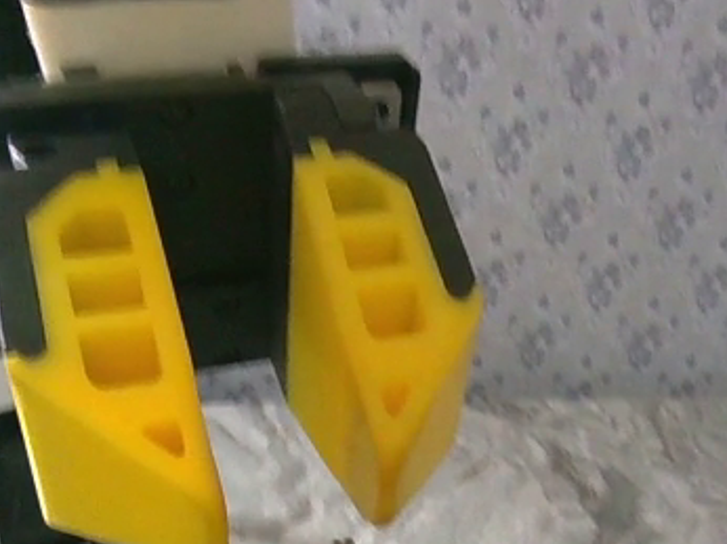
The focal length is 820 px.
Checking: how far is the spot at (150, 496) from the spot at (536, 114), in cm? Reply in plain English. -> Best guess: 66.9 cm.
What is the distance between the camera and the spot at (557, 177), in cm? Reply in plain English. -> I'd estimate 75.6 cm.
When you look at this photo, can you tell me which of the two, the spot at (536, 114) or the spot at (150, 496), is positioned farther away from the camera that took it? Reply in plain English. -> The spot at (536, 114) sits farther back.
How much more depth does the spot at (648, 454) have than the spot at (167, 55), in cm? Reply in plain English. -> By about 52.5 cm.
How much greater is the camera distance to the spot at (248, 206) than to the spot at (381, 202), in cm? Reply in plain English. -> That's about 2.4 cm.
